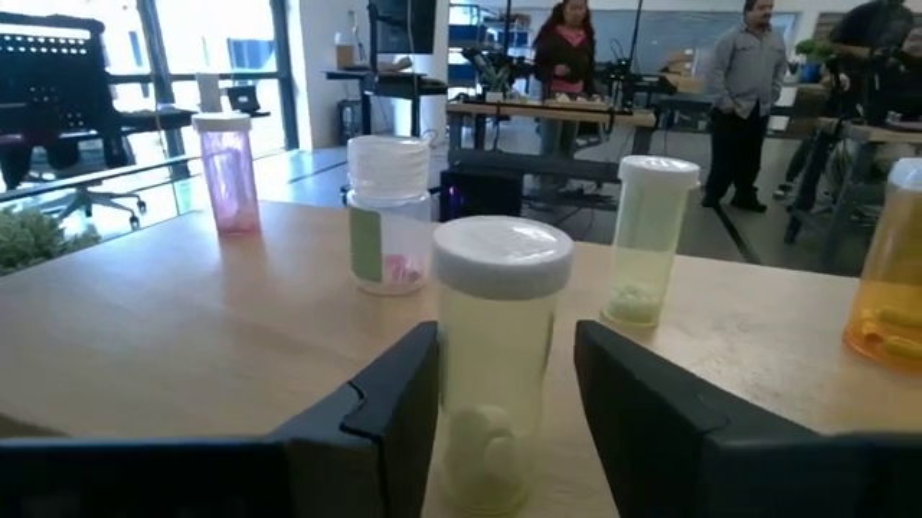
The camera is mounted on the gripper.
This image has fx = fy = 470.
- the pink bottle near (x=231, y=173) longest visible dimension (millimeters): 62
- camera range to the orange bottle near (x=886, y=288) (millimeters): 162
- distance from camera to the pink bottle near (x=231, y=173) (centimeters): 24.4
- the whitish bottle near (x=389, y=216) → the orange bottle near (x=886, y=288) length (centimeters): 18.0
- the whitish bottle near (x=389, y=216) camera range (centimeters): 18.2
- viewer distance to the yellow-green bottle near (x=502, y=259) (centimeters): 8.0
